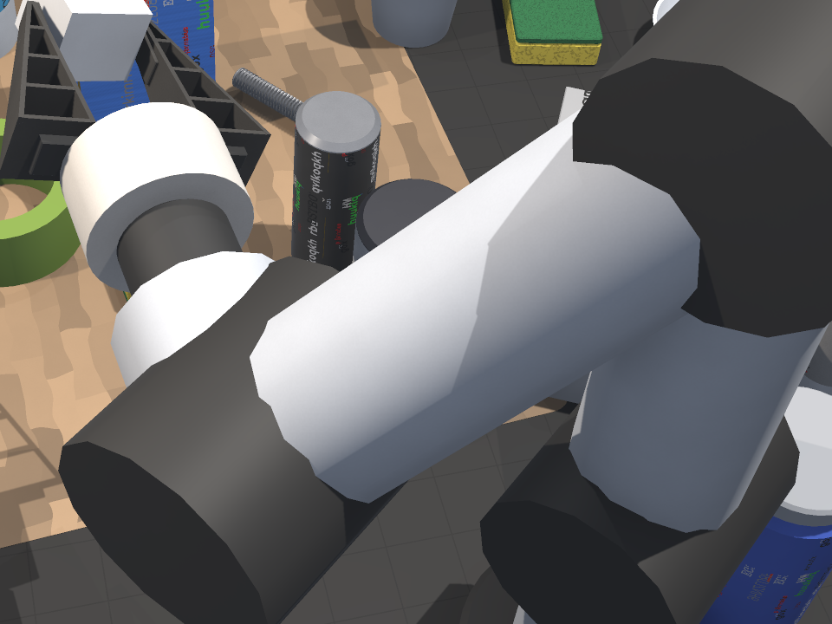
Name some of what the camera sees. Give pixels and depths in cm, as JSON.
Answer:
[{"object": "block", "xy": [96, 35], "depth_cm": 72.2}]

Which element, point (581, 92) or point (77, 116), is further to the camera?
point (581, 92)

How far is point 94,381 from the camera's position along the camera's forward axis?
0.945 metres

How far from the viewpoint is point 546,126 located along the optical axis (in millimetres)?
1121

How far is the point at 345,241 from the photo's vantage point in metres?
0.974

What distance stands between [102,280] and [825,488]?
1.241ft

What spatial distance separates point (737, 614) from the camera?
84.3cm

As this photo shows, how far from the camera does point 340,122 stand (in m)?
0.916

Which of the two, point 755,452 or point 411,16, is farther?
point 411,16

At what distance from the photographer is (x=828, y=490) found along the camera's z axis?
0.766 meters

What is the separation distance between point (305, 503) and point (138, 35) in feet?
0.977

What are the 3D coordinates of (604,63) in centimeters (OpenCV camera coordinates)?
(14.7, -19.4, 116.8)

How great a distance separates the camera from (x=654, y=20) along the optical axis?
115.4 cm

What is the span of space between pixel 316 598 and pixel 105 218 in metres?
0.320

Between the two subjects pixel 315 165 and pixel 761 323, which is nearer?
pixel 761 323

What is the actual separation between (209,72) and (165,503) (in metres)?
0.551

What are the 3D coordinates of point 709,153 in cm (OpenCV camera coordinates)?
(9.0, -4.9, 45.9)

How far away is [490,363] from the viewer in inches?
20.33
